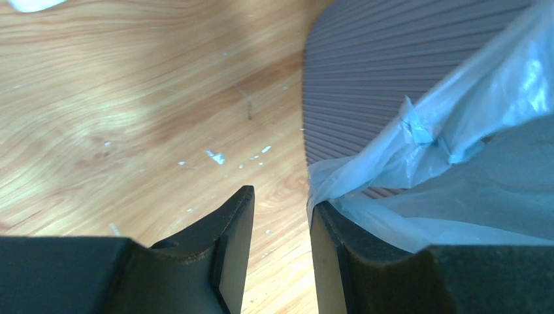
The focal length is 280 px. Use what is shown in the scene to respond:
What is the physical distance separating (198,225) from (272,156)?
0.524 ft

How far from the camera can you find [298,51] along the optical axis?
23.6 centimetres

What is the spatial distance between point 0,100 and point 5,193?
5.8 centimetres

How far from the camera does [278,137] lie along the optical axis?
9.73 inches

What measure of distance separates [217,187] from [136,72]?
10.4cm

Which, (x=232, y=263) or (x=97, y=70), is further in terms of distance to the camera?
(x=97, y=70)

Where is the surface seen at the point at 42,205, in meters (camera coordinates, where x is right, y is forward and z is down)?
(-0.159, 0.185, 0.030)

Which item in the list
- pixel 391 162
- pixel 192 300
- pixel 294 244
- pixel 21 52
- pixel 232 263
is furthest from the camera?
pixel 294 244

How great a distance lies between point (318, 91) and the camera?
22.6cm

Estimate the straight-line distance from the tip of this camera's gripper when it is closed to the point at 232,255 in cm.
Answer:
6.5

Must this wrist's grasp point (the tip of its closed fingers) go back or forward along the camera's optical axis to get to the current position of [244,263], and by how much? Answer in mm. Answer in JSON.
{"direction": "back", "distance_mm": 29}

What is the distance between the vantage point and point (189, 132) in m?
0.214

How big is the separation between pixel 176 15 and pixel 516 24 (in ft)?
0.619

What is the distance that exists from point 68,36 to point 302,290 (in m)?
0.294

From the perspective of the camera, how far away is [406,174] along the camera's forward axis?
122 mm

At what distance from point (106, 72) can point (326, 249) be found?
0.182 m

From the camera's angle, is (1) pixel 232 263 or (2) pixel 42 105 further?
(2) pixel 42 105

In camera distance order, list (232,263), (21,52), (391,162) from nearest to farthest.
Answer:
(232,263), (391,162), (21,52)

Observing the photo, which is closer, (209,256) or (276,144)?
(209,256)

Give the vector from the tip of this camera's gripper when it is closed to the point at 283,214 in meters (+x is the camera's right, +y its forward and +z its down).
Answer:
(0.002, 0.119, 0.034)

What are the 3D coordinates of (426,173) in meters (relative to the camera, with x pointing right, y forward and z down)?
(0.063, 0.121, 0.006)

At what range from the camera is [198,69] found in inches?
8.15

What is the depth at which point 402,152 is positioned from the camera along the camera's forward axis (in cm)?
11.4

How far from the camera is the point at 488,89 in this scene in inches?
4.05

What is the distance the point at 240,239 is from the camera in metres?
0.105

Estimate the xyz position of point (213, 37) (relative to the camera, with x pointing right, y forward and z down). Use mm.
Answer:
(-50, 206, -90)

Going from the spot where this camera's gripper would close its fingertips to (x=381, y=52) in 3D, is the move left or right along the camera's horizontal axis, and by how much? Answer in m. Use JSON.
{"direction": "right", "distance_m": 0.059}
